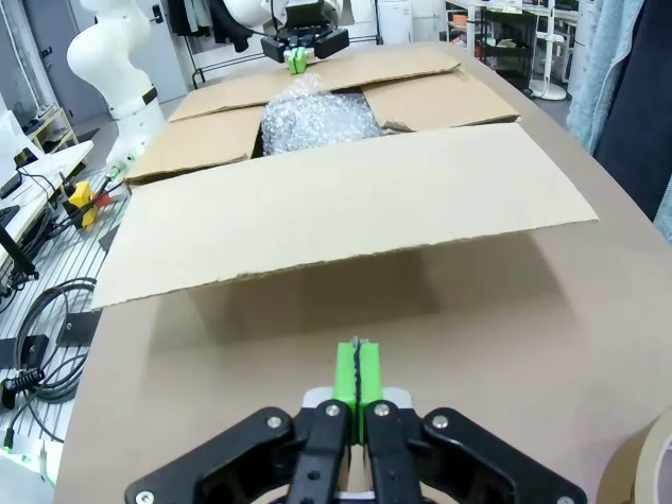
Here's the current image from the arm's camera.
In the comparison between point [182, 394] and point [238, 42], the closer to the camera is point [182, 394].
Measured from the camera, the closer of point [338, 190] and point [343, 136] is point [338, 190].
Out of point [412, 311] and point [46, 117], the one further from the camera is point [46, 117].
